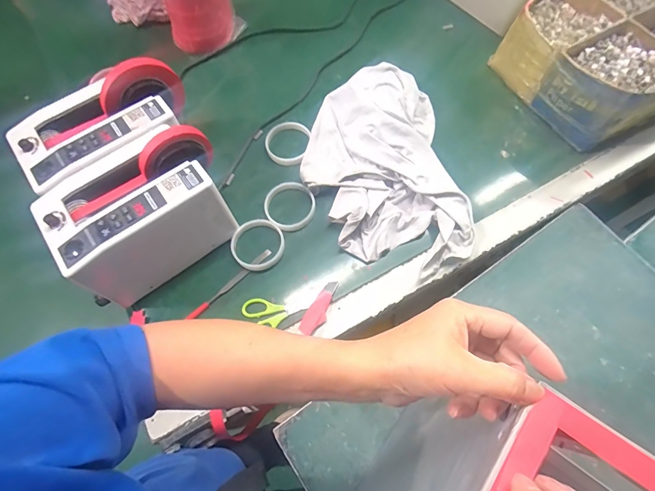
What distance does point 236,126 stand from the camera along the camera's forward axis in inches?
26.66

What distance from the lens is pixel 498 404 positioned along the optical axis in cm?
21.7

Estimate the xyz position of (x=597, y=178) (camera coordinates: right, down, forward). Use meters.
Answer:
(0.443, -0.110, 0.593)

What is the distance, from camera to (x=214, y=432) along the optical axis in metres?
0.50

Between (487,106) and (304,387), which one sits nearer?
(304,387)

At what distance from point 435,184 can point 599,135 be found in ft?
0.92

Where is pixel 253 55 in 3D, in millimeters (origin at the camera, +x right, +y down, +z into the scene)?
(-155, -396, 753)

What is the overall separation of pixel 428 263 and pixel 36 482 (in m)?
0.47

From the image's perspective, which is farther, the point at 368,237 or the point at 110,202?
the point at 368,237

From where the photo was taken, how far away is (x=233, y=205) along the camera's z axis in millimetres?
622

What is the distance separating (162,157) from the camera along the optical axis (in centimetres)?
47.6

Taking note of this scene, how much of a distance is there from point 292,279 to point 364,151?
24.4cm

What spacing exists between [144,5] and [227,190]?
465mm

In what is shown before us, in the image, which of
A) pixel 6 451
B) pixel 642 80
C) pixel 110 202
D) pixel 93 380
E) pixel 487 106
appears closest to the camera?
pixel 6 451

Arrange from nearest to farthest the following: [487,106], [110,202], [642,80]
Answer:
[110,202]
[642,80]
[487,106]

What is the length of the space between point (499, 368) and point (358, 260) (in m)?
0.37

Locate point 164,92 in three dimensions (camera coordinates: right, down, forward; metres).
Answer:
(-0.254, -0.238, 0.562)

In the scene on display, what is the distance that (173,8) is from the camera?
65.5 cm

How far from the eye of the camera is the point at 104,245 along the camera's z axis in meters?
0.43

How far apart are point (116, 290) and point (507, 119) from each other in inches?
28.71

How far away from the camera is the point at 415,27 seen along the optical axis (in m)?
0.76

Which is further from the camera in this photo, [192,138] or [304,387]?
[192,138]

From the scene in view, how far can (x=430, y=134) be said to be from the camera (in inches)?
25.42
